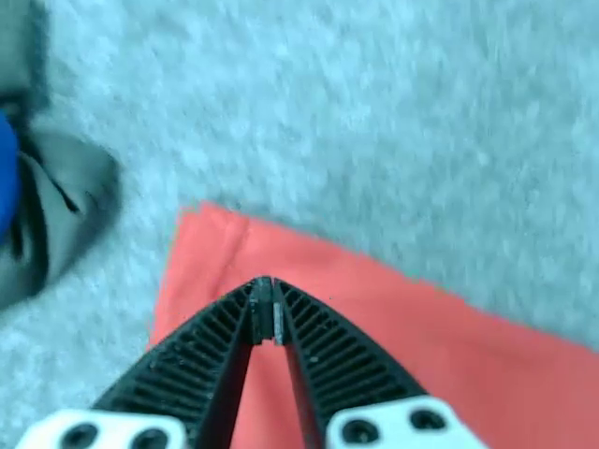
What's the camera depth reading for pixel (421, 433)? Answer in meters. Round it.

0.07 meters

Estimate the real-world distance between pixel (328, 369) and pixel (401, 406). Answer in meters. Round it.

0.02 meters

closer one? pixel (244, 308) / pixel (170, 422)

Pixel (170, 422)

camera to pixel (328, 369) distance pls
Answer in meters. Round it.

0.09 meters

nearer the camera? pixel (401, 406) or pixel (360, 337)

Pixel (401, 406)

